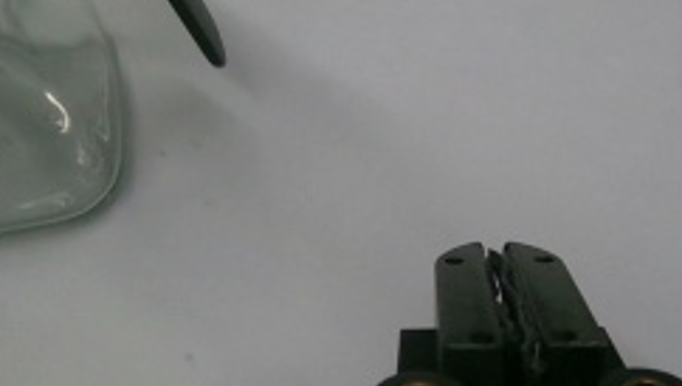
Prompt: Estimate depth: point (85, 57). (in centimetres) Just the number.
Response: 21.2

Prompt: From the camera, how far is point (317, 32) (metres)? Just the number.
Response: 0.213

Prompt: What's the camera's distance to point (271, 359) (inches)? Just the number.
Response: 6.3

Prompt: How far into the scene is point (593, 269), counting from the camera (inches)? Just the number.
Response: 6.5

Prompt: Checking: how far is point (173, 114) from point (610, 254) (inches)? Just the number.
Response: 5.4

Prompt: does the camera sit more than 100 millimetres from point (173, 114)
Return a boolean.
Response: True

